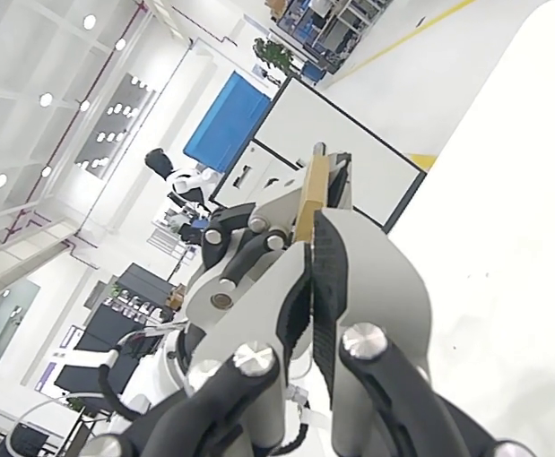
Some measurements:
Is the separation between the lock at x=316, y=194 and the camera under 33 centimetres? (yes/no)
Yes.
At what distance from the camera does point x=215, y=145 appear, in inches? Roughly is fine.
82 inches.
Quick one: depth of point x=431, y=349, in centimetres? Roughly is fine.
39 centimetres.
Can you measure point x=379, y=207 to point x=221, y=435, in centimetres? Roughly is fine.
209 centimetres.
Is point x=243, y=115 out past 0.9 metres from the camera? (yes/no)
Yes.
